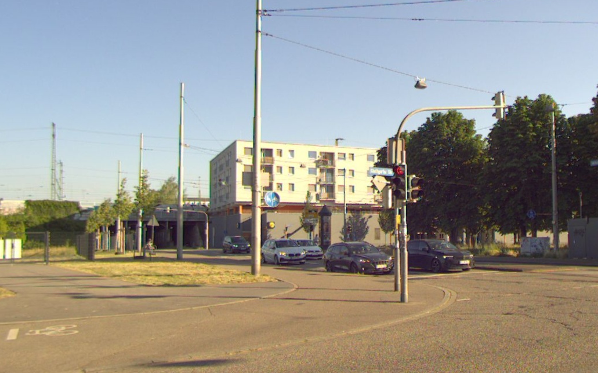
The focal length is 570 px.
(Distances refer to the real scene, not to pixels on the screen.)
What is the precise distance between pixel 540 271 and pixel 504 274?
1.64 metres

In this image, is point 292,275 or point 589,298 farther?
point 292,275

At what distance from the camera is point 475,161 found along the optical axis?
178ft

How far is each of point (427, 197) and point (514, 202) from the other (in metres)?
11.0

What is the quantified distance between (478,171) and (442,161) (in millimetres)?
4348

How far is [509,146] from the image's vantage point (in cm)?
4709

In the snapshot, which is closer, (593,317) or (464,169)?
(593,317)

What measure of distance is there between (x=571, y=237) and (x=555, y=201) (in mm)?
11555

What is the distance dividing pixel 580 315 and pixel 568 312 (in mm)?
353

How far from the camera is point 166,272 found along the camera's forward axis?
21.2 meters

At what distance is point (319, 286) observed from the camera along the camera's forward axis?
1533 cm

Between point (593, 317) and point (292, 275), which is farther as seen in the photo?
point (292, 275)

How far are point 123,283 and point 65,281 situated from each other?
7.10 ft

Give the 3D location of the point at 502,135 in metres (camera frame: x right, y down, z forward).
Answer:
(17.26, -4.23, 46.87)

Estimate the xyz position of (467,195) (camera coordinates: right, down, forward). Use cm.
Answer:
(1632, 83, 5372)

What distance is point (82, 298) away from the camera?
536 inches

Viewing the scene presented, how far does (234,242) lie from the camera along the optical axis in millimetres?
56540

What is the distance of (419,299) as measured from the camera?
1297 centimetres

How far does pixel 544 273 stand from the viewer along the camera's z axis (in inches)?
731

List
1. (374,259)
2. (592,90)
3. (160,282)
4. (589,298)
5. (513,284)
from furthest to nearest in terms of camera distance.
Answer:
(592,90), (374,259), (160,282), (513,284), (589,298)

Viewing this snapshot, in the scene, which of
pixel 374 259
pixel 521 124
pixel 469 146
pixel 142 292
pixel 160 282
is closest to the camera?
pixel 142 292

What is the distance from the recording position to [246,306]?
1232 cm

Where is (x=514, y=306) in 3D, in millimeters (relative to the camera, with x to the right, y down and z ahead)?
(4417, 2366, 11162)
